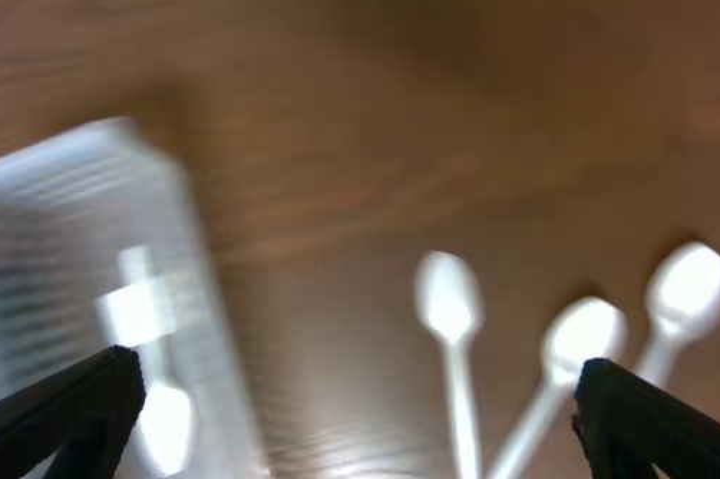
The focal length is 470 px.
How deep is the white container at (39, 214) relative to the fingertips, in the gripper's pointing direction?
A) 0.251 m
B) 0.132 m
A
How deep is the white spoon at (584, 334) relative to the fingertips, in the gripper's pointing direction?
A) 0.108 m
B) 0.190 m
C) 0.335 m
B
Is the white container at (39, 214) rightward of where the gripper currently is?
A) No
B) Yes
A
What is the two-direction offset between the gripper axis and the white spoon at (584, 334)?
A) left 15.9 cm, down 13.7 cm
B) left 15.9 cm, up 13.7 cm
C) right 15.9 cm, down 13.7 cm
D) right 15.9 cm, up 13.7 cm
C
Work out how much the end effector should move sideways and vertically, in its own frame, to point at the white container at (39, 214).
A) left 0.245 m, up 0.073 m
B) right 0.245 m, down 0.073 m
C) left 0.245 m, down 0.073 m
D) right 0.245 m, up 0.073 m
C
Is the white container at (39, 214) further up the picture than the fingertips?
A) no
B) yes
B
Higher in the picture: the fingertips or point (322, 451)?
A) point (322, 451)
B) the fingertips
B
